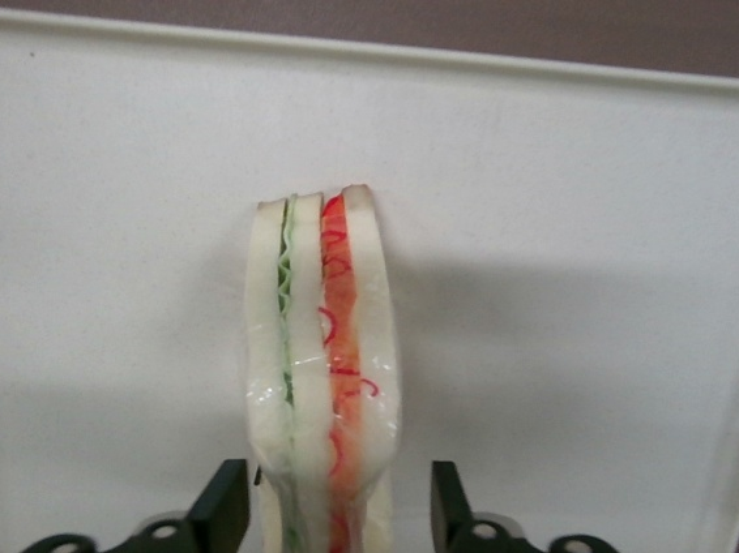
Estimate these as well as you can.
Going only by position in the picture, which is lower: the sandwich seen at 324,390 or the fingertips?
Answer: the fingertips
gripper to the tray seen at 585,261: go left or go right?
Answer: right
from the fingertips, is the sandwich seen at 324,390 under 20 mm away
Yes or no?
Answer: no
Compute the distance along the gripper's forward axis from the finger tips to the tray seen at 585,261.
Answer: roughly 0.067 m
